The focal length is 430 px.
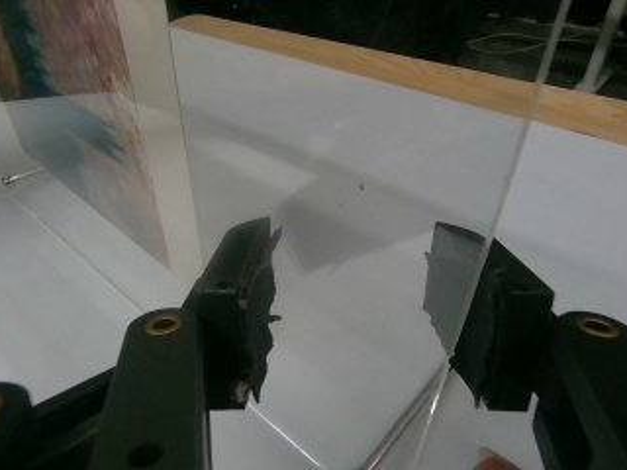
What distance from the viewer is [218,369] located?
0.079 metres

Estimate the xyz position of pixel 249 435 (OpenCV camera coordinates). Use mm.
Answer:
(-26, 82, 172)

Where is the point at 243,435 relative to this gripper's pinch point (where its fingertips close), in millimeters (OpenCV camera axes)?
(-36, 75, 60)

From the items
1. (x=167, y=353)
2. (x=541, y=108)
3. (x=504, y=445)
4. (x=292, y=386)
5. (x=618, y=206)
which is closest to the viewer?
(x=167, y=353)

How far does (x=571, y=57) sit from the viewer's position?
1.649 m

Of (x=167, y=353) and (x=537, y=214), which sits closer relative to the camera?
(x=167, y=353)

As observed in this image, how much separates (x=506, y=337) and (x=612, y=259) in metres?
0.180

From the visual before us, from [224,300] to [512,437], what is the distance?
14.2 cm

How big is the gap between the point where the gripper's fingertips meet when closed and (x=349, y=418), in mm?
91

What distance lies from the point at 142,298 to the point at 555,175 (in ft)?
0.827

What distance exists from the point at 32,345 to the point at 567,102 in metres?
0.412

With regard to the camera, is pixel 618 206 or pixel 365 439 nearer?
pixel 365 439

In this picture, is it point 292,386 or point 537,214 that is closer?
point 292,386

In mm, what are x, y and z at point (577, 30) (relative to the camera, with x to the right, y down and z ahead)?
(1078, -838, 1734)

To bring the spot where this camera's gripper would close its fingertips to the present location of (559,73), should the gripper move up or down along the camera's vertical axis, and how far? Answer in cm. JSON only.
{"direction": "up", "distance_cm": 60.8}

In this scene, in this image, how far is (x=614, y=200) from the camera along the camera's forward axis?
0.787 feet

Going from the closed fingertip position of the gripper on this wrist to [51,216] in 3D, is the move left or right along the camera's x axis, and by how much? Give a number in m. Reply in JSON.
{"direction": "left", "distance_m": 0.187}

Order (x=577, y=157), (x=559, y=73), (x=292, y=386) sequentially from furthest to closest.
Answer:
(x=559, y=73) → (x=577, y=157) → (x=292, y=386)

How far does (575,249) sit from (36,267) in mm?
304

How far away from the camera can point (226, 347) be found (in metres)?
0.078

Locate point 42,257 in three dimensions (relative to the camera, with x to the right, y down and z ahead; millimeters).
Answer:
(-167, 14, 260)

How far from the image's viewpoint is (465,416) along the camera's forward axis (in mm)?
169

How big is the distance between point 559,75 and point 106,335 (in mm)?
1813

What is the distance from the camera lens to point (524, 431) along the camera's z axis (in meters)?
0.163

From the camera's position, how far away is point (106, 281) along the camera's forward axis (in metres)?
0.240

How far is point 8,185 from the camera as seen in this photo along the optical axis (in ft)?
1.059

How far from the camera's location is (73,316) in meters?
0.224
